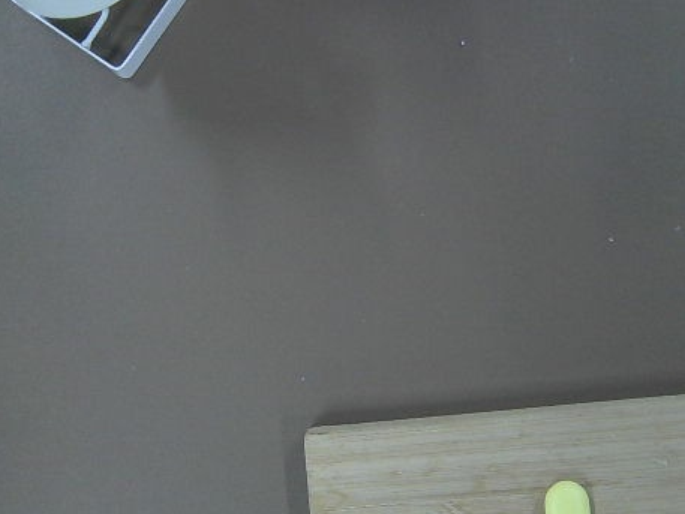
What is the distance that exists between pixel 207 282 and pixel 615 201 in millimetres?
227

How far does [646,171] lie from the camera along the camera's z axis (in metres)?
0.376

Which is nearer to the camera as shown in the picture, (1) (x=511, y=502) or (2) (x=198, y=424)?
(1) (x=511, y=502)

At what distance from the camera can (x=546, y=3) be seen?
15.28 inches

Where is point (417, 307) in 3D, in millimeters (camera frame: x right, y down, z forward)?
(41, 28, 377)

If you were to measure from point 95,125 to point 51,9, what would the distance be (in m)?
0.095

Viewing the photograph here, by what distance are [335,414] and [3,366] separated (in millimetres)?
187

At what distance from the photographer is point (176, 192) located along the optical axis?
39.3 centimetres

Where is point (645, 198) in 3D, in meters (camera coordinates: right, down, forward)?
(0.163, -0.032, 0.375)

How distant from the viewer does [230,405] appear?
37.9 cm

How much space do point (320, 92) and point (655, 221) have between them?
0.643ft

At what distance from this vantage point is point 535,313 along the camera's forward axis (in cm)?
37.3

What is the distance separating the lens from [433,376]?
37.3 centimetres

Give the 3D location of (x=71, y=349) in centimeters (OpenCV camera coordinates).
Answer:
(-15.1, 5.2, 38.8)

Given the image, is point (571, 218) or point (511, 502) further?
point (571, 218)

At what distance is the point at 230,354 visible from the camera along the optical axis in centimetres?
38.2

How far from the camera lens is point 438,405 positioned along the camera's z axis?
1.219ft

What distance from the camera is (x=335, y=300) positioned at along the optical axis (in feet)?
1.250

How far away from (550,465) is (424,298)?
4.22 inches

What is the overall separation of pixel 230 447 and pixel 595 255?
22.3 cm
